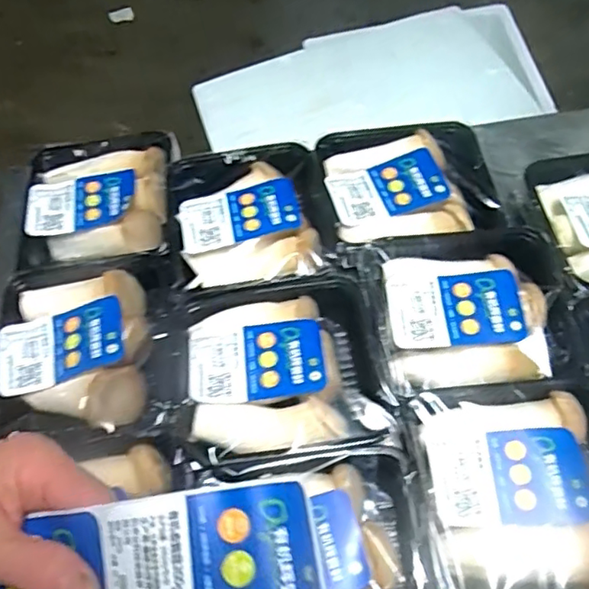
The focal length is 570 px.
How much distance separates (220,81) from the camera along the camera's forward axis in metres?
1.143

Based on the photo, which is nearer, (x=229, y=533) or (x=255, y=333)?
(x=229, y=533)

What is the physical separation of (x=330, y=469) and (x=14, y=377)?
0.249m

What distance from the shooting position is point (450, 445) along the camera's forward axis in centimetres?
39.8

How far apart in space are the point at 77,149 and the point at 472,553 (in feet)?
1.602

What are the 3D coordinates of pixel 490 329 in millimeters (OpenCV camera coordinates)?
(151, 27, 443)

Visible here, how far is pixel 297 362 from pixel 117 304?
15.0 cm

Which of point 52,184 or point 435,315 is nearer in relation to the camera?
point 435,315

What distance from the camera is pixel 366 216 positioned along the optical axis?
50.2 cm

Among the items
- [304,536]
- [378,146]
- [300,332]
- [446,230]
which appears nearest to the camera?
[304,536]

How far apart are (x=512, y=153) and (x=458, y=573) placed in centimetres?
41.8

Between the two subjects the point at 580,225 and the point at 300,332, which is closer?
the point at 300,332

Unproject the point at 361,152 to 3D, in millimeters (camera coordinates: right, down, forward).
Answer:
(64, -137, 549)

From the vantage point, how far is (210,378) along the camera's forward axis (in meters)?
0.421

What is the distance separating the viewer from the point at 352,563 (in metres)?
0.362

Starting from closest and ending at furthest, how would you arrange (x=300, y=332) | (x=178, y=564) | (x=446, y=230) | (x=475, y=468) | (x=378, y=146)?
(x=178, y=564), (x=475, y=468), (x=300, y=332), (x=446, y=230), (x=378, y=146)

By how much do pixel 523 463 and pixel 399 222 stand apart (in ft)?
0.711

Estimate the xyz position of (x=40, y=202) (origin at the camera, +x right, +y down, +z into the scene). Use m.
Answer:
(-0.236, -0.085, 0.527)

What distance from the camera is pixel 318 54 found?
1164 mm

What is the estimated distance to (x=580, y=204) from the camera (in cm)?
50.7

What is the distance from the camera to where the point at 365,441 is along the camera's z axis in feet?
1.298

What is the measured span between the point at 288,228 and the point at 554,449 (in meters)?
0.258

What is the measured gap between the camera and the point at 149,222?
0.511 m
